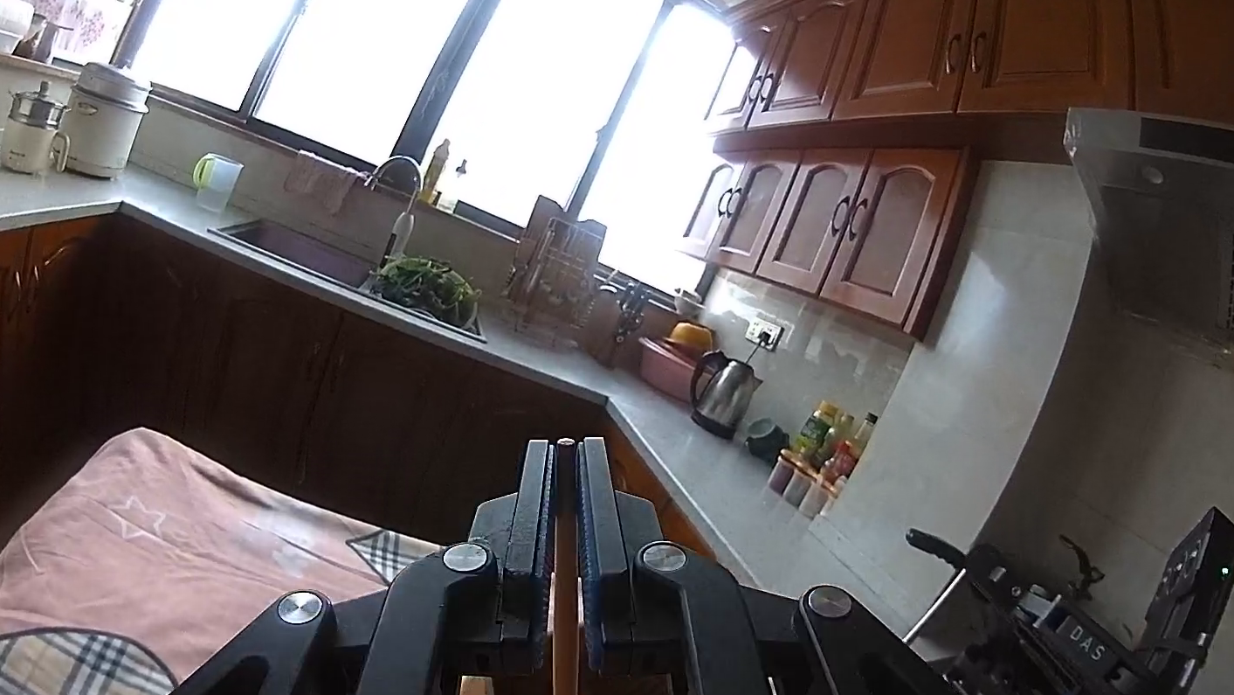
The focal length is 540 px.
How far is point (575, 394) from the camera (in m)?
1.398
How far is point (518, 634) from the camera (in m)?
0.063
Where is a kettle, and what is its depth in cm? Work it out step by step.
Pixel: (723, 399)
Endpoints: (691, 378), (748, 408)
Apparent size = √((748 − 691)² + (408 − 378)²) = 64 px
True size ≈ 19.6 cm
Depth = focal length × true size ÷ apparent size = 540 × 19.6 ÷ 64 = 165.4 cm
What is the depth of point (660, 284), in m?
2.180
